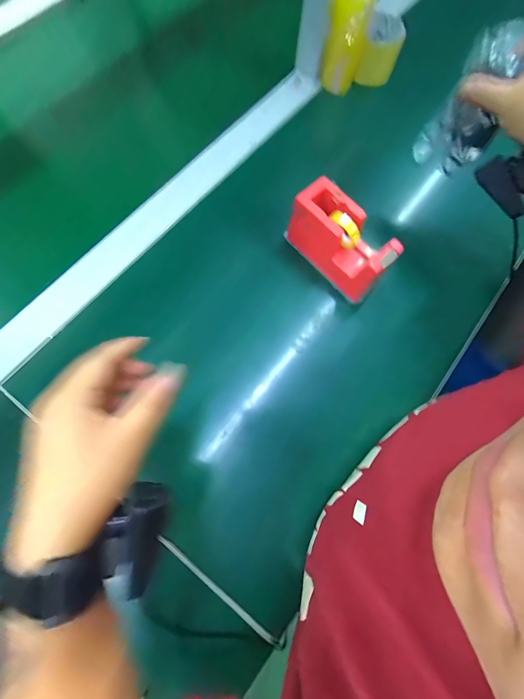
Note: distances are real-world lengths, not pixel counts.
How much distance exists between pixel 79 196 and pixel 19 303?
446 mm

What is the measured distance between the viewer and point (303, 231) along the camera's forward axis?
1.270 ft

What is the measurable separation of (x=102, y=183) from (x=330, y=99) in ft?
2.537

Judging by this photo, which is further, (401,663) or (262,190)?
(262,190)

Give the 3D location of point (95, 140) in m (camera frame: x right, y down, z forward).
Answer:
(-0.474, -0.594, 0.891)

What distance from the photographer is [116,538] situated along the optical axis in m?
0.199

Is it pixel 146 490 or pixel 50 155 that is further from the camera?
pixel 50 155

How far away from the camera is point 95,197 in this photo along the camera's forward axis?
99.3 cm

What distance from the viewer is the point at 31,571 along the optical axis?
0.159 metres

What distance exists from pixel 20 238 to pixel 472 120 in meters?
1.258

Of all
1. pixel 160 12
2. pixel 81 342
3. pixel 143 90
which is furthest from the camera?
pixel 143 90

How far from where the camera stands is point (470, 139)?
1.181ft

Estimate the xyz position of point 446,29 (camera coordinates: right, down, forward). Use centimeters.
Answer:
(20.6, -35.9, 35.2)

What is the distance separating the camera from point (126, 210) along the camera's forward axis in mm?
1007

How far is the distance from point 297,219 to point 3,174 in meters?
1.067

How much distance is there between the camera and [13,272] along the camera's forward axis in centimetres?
109.8

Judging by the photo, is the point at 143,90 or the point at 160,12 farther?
the point at 143,90

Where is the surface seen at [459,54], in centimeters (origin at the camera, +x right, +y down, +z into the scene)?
(24.3, -36.3, 38.7)

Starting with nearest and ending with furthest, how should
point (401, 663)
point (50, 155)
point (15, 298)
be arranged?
1. point (401, 663)
2. point (50, 155)
3. point (15, 298)

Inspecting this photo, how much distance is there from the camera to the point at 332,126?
1.638ft

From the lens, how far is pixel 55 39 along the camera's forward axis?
72.1 centimetres

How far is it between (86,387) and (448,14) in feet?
1.632

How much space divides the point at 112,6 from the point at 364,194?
0.648m
